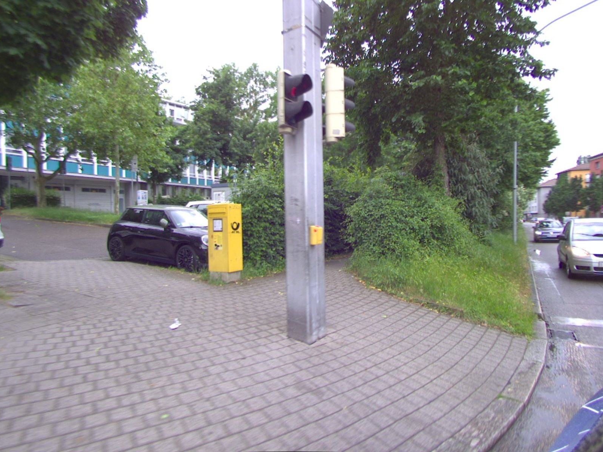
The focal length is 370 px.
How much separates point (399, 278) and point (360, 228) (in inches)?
73.4

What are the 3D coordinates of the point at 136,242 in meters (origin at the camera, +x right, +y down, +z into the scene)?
(-4.00, 0.38, 8.97)

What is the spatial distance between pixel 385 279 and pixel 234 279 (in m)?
2.69

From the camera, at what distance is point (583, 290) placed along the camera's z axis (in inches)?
317

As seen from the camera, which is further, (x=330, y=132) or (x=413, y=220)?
(x=413, y=220)

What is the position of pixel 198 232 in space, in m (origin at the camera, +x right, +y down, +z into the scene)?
(-2.26, 0.14, 8.16)

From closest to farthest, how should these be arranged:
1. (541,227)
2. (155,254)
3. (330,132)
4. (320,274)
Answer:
(330,132), (320,274), (155,254), (541,227)

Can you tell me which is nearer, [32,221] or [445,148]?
[445,148]

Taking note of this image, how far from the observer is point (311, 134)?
4.12 metres

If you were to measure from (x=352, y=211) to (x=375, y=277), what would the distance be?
5.65 feet

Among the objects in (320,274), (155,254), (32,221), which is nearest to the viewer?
(320,274)

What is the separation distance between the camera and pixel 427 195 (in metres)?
8.26

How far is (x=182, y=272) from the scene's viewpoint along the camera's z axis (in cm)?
750

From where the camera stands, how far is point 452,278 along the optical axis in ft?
21.1

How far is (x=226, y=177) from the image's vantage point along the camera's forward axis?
301 inches

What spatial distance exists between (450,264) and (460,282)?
12.5 inches

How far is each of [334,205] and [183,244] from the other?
3914mm

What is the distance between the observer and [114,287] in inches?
239

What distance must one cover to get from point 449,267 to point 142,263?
23.4 ft

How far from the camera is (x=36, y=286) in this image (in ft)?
19.6

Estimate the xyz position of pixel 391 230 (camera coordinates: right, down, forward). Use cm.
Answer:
(183, 8, 765)

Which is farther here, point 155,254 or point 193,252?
point 155,254

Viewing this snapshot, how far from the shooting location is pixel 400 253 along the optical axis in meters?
7.16
